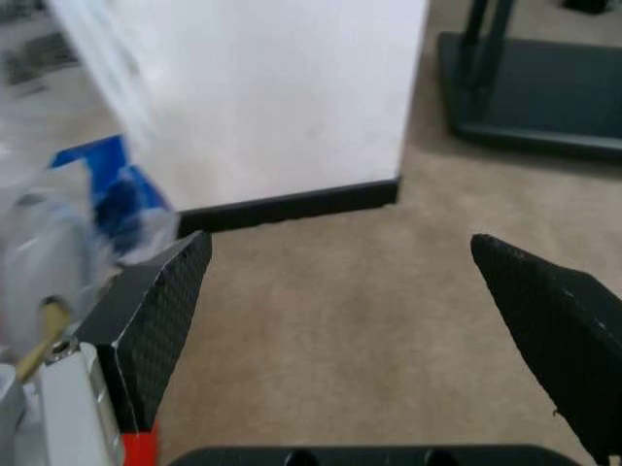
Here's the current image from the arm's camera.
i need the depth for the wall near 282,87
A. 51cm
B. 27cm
A
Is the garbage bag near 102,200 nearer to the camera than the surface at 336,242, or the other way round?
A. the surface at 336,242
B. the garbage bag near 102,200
B
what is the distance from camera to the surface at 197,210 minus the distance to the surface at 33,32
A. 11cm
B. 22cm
B
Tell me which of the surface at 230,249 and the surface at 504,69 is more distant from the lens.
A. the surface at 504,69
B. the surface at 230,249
A
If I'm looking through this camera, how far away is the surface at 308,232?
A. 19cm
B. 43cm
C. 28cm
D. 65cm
D
